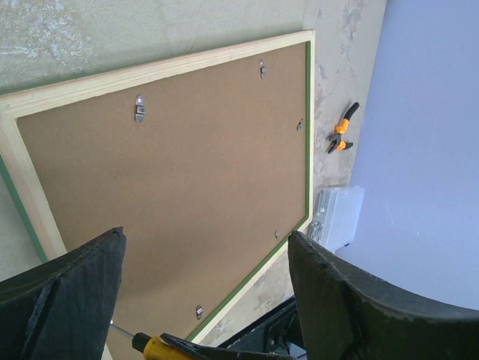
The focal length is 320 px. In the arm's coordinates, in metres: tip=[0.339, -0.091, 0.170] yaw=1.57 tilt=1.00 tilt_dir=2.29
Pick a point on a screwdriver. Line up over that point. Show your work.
Screwdriver: pixel (150, 345)
Going straight down, the gripper lands at: (63, 182)
Offset right in the image ≈ 0.025 m
Offset up in the image ≈ -0.126 m
Image right, in the arm's axes = (cos(yaw), sin(yaw)) = (cos(1.57), sin(1.57)) = (0.001, 1.000)
Image up, in the arm's axes = (-sin(yaw), cos(yaw)) = (-1.000, 0.001)
Move = offset right * image right + offset up * image up = 0.025 * (0.001, 1.000) + (-0.126) * (-1.000, 0.001) = (0.126, 0.025) m
New position = tip + move = (0.339, -0.091) + (0.126, 0.025) = (0.465, -0.066) m
Distance to move = sqrt(0.126^2 + 0.025^2) = 0.128 m
Lined up already (within 0.02 m)? 0.128 >= 0.02, so no
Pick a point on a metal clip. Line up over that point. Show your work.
Metal clip: pixel (138, 97)
Going straight down, the gripper lands at: (63, 182)
Offset right in the image ≈ 0.069 m
Offset up in the image ≈ 0.061 m
Image right, in the arm's axes = (cos(yaw), sin(yaw)) = (cos(1.57), sin(1.57)) = (0.001, 1.000)
Image up, in the arm's axes = (-sin(yaw), cos(yaw)) = (-1.000, 0.001)
Move = offset right * image right + offset up * image up = 0.069 * (0.001, 1.000) + 0.061 * (-1.000, 0.001) = (-0.061, 0.069) m
New position = tip + move = (0.339, -0.091) + (-0.061, 0.069) = (0.278, -0.022) m
Distance to move = sqrt((-0.061)^2 + 0.069^2) = 0.092 m
Lined up already (within 0.02 m)? 0.092 >= 0.02, so no
